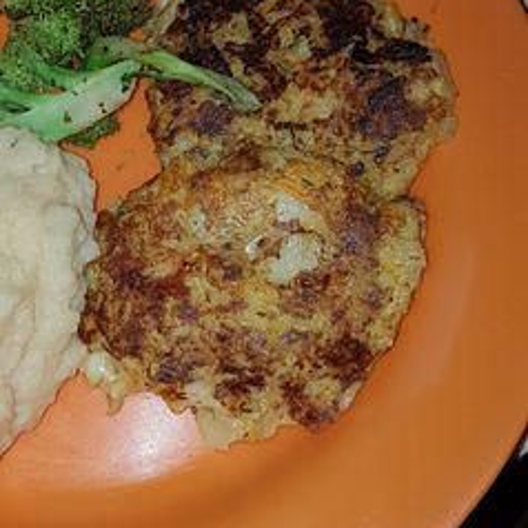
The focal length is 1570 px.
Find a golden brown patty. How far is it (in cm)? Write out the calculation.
Location: (249, 289)
Opposite edges: (80, 329), (422, 254)
Apparent span = √((422 - 80)² + (329 - 254)²) = 350 px
Real span ≈ 9.7 cm
Distance from the camera = focal length × real span / apparent span = 1570 × 9.7 / 350 = 43.5 cm
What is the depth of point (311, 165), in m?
0.44
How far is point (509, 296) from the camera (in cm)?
42.5
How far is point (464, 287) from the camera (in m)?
0.43
